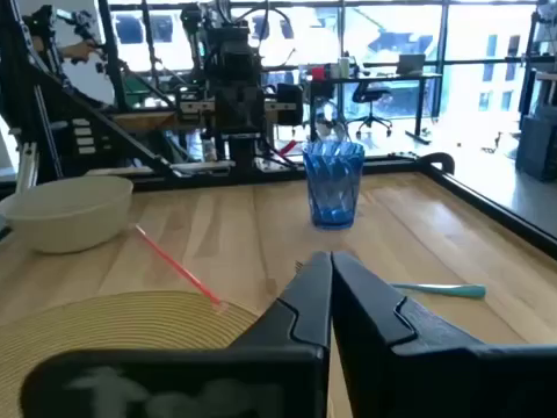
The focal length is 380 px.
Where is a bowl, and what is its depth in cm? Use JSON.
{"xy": [69, 228], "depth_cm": 48.0}
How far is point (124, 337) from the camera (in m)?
0.347
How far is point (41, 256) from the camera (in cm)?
49.7
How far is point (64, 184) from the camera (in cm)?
58.3
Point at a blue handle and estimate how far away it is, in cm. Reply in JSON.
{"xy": [463, 290], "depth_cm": 39.8}
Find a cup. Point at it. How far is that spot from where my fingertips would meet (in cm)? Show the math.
Where the fingertips would meet: pixel (337, 271), depth ≈ 10.9 cm
Cup: pixel (332, 157), depth ≈ 51.5 cm
Forward = object depth - fingertip depth = 51.5 - 10.9 = 40.6 cm
Right of the fingertips ≈ 3.2 cm
Down from the fingertips ≈ -8.5 cm
Distance = √(forward² + right² + down²) = √(40.6² + 3.2² + (-8.5)²) = 41.6 cm
